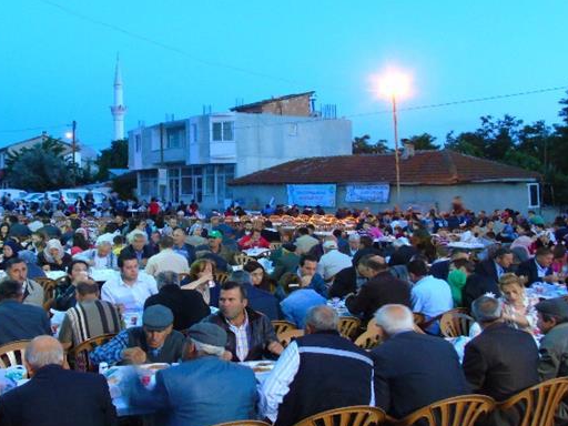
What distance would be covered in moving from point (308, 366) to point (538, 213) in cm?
2796

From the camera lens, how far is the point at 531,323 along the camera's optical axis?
6901mm

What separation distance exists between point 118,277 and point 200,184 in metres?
37.9

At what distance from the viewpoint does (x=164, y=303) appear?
631 cm

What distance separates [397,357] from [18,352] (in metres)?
3.09

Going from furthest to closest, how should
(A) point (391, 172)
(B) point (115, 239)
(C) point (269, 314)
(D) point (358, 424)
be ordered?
(A) point (391, 172) → (B) point (115, 239) → (C) point (269, 314) → (D) point (358, 424)

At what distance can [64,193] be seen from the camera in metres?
42.8

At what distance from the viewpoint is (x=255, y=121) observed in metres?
43.4

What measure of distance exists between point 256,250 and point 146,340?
8757 millimetres

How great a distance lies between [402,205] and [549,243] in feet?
62.3

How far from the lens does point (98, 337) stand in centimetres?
567

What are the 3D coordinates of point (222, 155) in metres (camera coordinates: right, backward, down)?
(-3.86, -42.26, -3.58)

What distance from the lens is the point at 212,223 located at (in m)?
19.2

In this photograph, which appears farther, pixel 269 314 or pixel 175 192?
pixel 175 192

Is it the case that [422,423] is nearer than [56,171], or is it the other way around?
[422,423]

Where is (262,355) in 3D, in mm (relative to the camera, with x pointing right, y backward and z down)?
(-183, -5661, 1170)

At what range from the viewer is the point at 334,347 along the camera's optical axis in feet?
13.7

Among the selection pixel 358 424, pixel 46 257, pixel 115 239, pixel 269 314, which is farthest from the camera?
pixel 115 239

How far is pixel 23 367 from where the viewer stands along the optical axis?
4961mm

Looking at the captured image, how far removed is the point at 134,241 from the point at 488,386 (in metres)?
7.76

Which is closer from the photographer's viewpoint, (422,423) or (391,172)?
(422,423)

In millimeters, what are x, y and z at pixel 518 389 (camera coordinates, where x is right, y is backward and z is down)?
(1521, -4648, 1149)

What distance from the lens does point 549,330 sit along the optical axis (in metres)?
5.34
